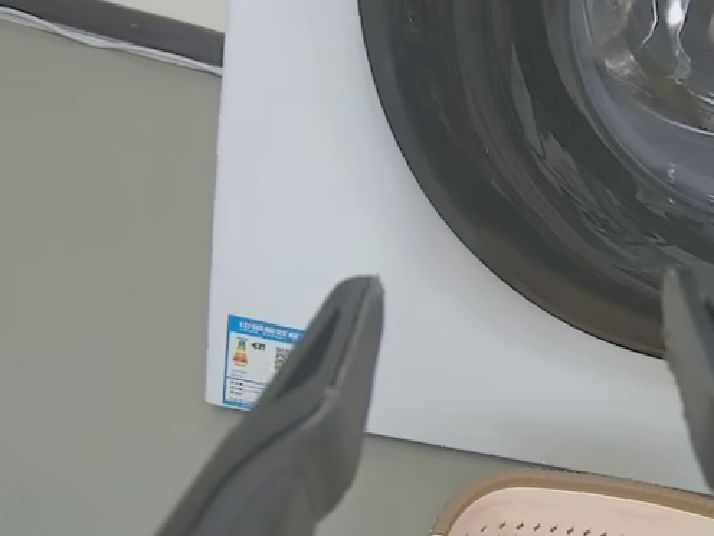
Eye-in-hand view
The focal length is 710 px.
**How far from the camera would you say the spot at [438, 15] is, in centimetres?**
33.6 cm, roughly.

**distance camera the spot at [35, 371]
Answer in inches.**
The depth is 26.9 in.

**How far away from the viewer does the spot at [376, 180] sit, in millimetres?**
Estimated at 442 mm.

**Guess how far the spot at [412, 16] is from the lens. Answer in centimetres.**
That's 33.5 cm.

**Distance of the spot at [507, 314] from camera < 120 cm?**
yes

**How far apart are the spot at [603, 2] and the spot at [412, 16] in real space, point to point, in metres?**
They're about 0.107 m apart.

